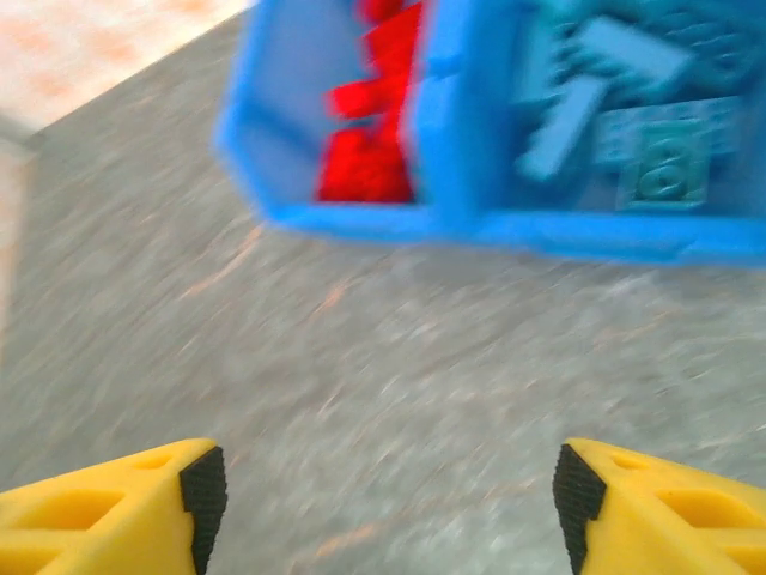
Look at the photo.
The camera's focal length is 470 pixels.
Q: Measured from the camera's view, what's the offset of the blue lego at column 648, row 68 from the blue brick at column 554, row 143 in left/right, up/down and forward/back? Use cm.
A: 4.6 cm right, 3.7 cm up, 1.6 cm back.
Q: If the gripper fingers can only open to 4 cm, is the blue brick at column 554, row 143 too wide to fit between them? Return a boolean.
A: False
